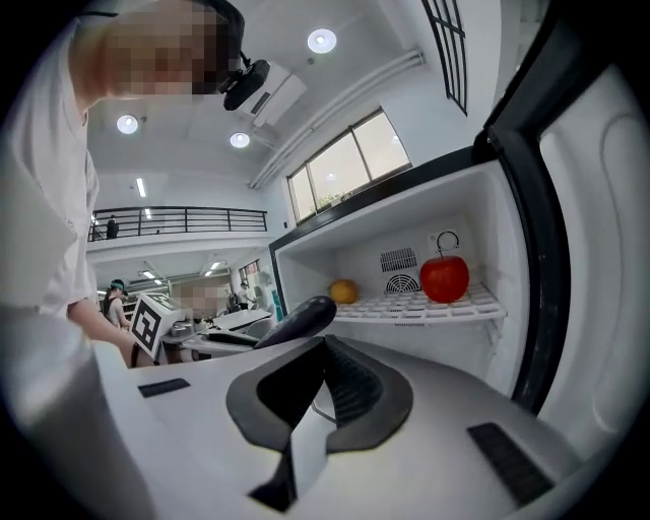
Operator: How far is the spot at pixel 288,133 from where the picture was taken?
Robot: 11.4 ft.
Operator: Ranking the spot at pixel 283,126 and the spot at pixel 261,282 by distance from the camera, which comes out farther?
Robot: The spot at pixel 261,282.
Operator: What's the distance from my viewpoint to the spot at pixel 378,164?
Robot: 9.6 ft.
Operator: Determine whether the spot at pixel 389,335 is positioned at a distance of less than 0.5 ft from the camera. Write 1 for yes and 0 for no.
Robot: 0
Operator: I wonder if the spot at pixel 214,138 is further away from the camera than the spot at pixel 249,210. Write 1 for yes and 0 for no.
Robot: 0
